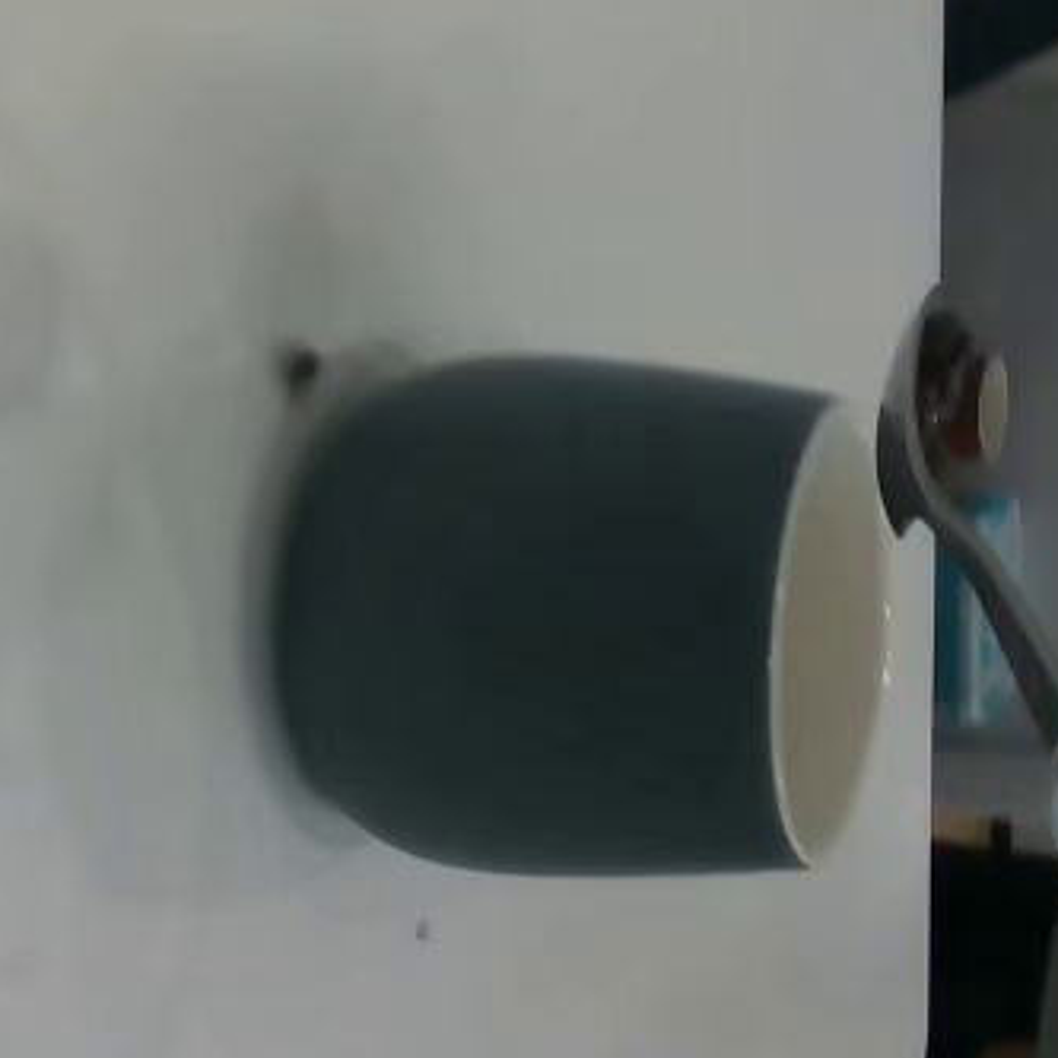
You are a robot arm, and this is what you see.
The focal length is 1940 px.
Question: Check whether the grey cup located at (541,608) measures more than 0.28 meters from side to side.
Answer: Nope.

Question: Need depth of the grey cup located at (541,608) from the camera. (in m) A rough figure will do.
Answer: About 0.31 meters from the camera.

